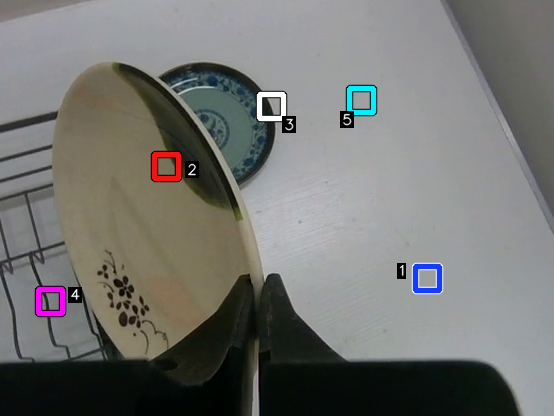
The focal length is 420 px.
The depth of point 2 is 180 millimetres.
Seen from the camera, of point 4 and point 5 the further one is point 5.
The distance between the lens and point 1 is 465 millimetres.
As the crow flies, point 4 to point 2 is 310 millimetres.
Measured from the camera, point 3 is 491 millimetres away.
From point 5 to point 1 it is 221 millimetres.
